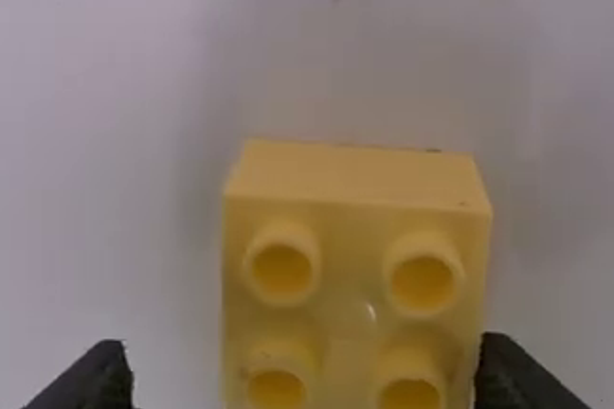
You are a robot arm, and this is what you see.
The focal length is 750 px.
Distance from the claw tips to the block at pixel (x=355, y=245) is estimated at 2.2 cm.
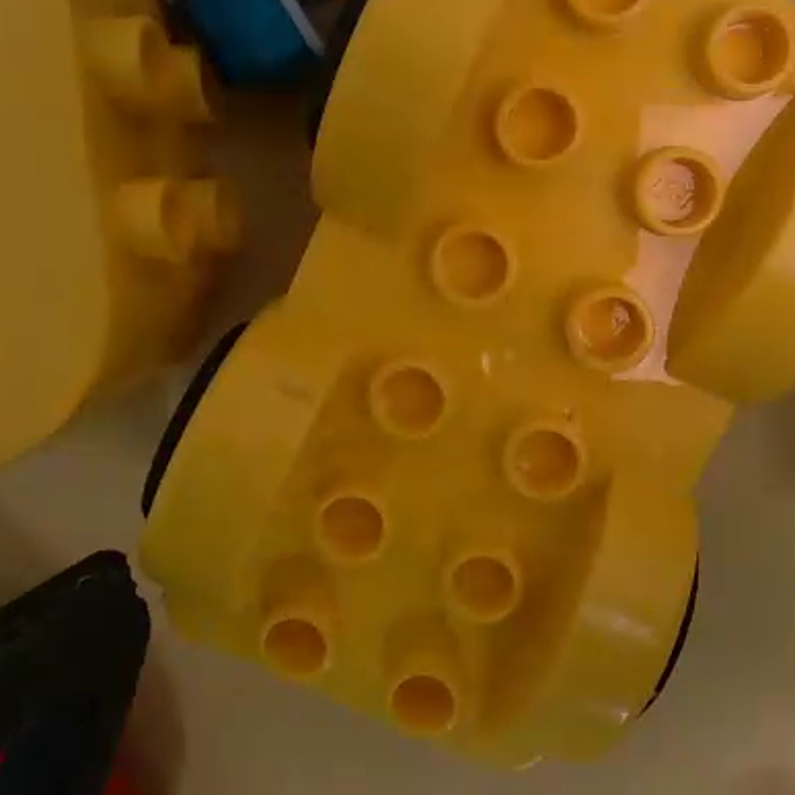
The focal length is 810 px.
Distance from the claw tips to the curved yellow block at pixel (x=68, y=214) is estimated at 6.2 cm.
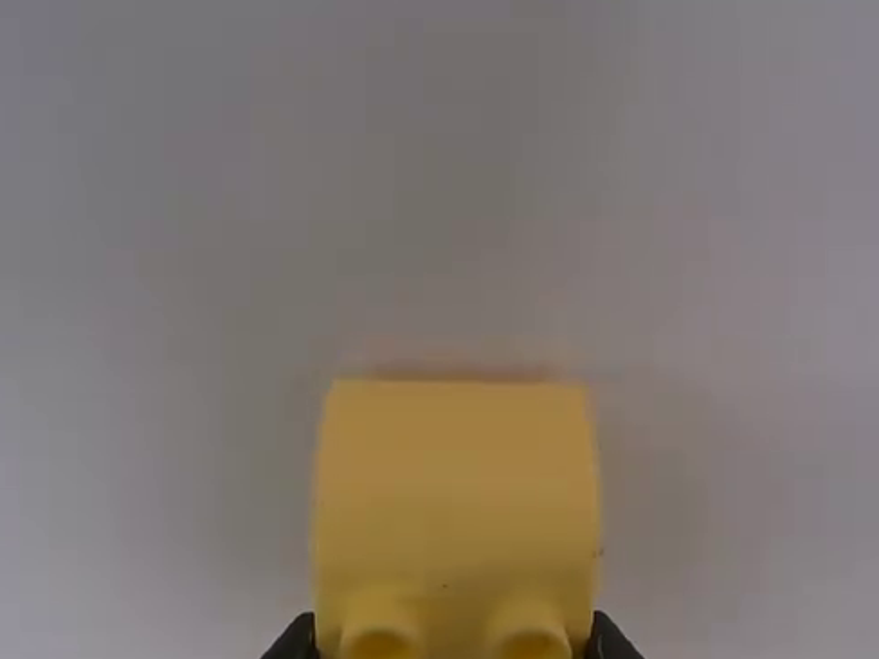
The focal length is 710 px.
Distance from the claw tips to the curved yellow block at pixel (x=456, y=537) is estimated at 2.4 cm.
